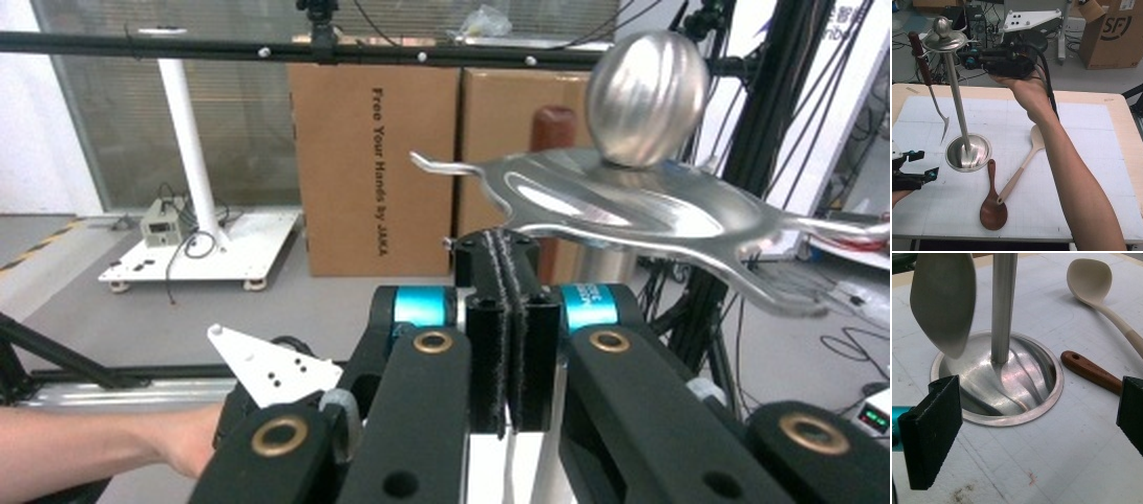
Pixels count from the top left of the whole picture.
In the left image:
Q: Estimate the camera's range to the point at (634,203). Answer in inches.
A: 4.7 in.
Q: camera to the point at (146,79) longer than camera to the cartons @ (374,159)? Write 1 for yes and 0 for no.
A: 1
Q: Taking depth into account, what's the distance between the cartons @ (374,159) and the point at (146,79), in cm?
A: 143.1 cm.
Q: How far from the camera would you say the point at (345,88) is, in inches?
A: 66.3 in.
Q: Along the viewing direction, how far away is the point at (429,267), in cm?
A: 205.6 cm.
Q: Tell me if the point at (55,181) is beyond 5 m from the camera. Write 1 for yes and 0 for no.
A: 0
